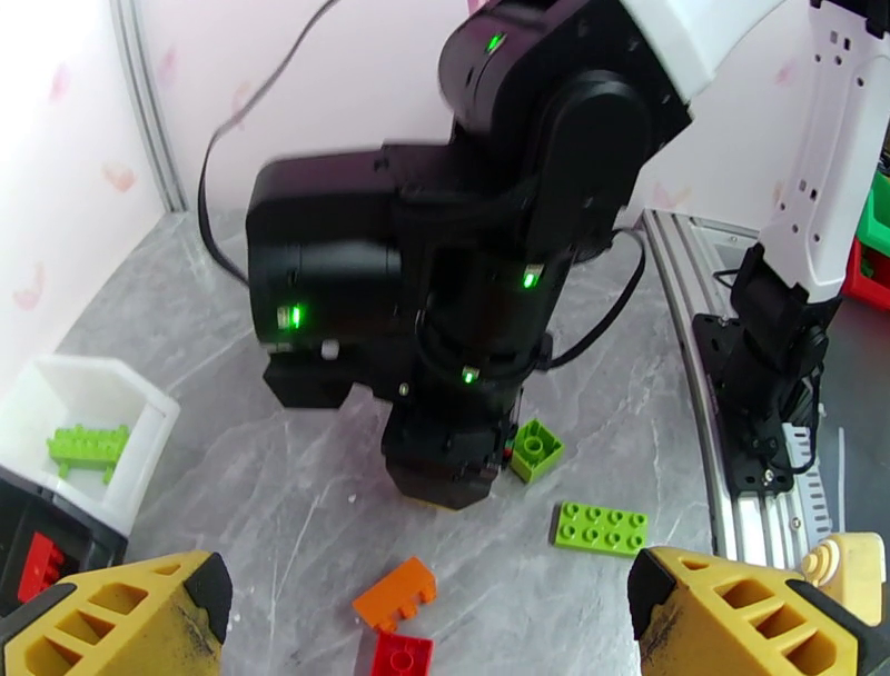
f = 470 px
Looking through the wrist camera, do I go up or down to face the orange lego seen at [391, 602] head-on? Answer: Down
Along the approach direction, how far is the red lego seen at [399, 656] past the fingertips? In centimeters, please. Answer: 5.9 cm
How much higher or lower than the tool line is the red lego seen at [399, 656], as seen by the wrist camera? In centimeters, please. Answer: 17.0 cm down
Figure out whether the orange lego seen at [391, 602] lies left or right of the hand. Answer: Left
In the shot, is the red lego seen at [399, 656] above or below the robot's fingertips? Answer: Below
